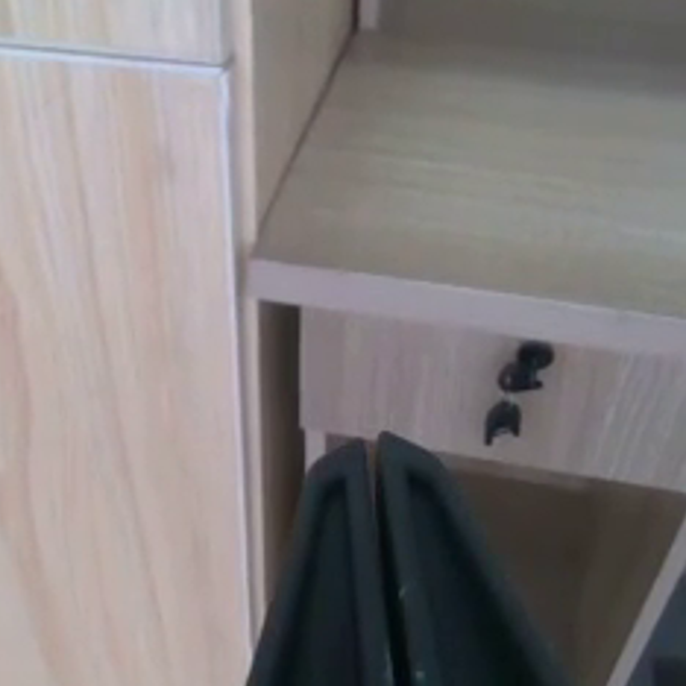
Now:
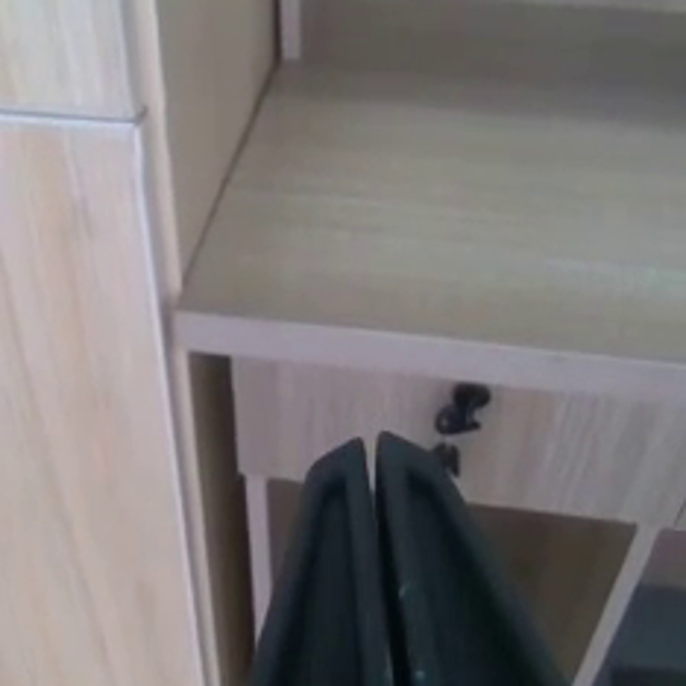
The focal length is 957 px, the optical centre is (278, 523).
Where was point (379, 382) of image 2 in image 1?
[445, 337]
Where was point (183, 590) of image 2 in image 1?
[237, 545]
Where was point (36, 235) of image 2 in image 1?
[120, 179]
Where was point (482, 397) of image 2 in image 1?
[545, 356]
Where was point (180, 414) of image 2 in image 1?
[246, 365]
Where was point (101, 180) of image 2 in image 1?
[186, 125]
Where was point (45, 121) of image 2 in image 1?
[137, 65]
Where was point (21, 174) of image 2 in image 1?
[110, 117]
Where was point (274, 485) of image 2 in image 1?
[332, 442]
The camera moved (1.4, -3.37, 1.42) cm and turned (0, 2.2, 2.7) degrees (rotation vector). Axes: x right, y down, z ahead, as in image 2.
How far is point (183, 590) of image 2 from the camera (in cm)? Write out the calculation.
In image 1: (237, 545)
Lens distortion: small
With the camera's turn undone = (237, 545) rotated by (0, -2.2, -2.7) degrees = (201, 548)
Parallax in y = 548 - 590 = -42 px
Pixels from centre = 548 - 523 = 25 px
Depth = (focal length × move down - pixels from centre × move ahead) / parallax = (957 × (-3.37) - 25 × 1.42) / (-42) = (-3225.09 - 35.5) / (-42) = -3260.59 / (-42) = 77.6 cm
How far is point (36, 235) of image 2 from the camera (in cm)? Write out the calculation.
In image 1: (120, 179)
Lens distortion: small
With the camera's turn undone = (120, 179) rotated by (0, -2.2, -2.7) degrees = (66, 185)
Parallax in y = 185 - 235 = -50 px
Pixels from centre = 185 - 523 = -338 px
Depth = (focal length × move down - pixels from centre × move ahead) / parallax = (957 × (-3.37) - (-338) × 1.42) / (-50) = (-3225.09 - (-479.96)) / (-50) = -2745.13 / (-50) = 54.9 cm
